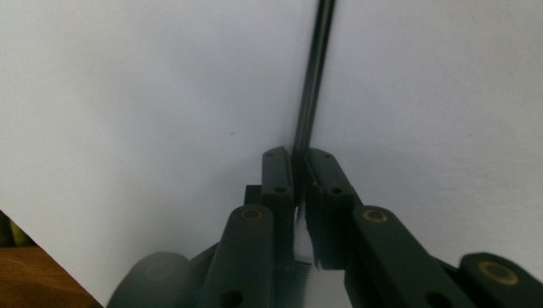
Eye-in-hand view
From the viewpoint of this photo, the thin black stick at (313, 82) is 10.0 cm away.
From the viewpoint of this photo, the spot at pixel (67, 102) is 11.0 cm away.
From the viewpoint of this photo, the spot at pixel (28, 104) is 11.1 cm away.
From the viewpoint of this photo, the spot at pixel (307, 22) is 9.6 cm away.
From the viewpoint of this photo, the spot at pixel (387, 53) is 9.6 cm away.
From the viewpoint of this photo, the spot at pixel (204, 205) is 11.6 cm away.
